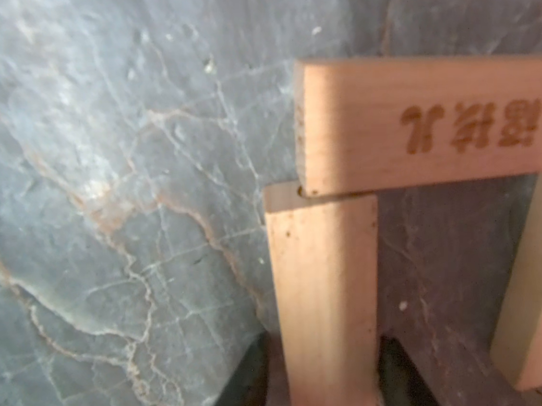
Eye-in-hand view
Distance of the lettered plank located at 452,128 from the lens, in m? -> It's 0.064 metres away.
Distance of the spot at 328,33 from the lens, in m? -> It's 0.068 metres away.
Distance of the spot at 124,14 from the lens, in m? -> It's 0.065 metres away.
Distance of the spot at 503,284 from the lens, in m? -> It's 0.102 metres away.
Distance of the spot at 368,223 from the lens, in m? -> It's 0.070 metres away.
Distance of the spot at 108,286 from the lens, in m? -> It's 0.090 metres away.
